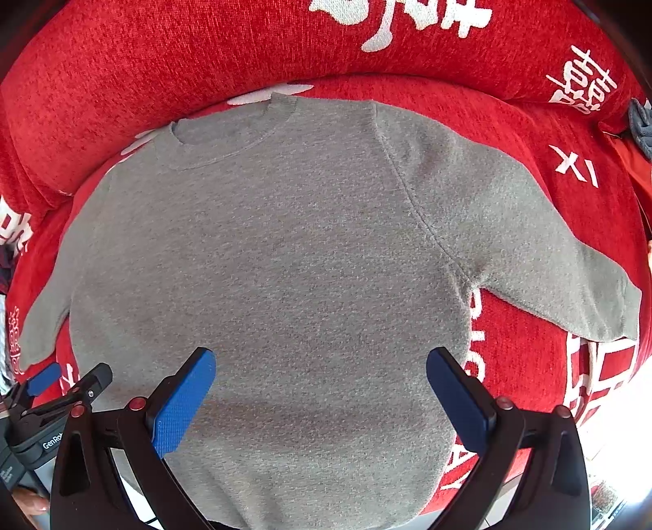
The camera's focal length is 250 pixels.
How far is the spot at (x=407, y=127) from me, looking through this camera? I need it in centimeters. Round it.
20 centimetres.
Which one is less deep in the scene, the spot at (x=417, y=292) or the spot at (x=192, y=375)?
The spot at (x=192, y=375).
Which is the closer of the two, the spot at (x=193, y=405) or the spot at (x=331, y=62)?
The spot at (x=193, y=405).
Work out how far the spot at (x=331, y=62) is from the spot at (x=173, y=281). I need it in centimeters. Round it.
27 centimetres.
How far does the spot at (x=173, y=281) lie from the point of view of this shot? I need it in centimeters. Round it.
19 centimetres.
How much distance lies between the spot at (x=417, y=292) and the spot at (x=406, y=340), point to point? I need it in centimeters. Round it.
3 centimetres.
